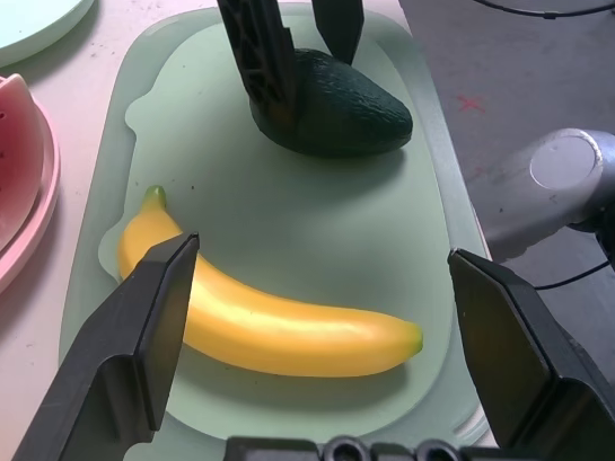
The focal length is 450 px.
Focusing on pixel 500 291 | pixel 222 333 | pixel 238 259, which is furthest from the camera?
pixel 238 259

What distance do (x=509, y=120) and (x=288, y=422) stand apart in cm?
113.8

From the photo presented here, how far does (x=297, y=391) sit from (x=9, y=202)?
0.177m

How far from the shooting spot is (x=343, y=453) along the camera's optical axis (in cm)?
6.1

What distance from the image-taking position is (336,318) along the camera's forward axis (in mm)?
194

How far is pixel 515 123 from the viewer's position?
1138mm

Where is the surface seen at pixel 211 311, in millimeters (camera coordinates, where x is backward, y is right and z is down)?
(-193, -42, 36)

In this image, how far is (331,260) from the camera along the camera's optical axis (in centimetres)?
23.9

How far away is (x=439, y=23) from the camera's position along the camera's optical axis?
1.351m

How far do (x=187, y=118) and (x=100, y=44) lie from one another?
111mm

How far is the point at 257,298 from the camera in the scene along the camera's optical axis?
20.0 centimetres

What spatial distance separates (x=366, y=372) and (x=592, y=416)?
124mm

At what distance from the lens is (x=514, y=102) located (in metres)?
1.175

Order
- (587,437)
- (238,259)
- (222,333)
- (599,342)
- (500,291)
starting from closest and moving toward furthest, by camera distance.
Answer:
1. (587,437)
2. (500,291)
3. (222,333)
4. (238,259)
5. (599,342)

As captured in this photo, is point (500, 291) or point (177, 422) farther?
point (177, 422)

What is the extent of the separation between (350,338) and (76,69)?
0.276 m

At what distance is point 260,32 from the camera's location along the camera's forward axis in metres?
0.198

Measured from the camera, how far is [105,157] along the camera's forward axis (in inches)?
10.71

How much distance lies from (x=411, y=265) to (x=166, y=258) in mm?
161

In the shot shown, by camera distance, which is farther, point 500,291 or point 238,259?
point 238,259

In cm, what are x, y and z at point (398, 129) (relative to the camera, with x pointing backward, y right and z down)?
(-25.2, 5.0, -5.6)

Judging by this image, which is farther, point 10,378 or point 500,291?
point 10,378

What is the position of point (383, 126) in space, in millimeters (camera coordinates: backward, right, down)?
(-248, 41, -57)
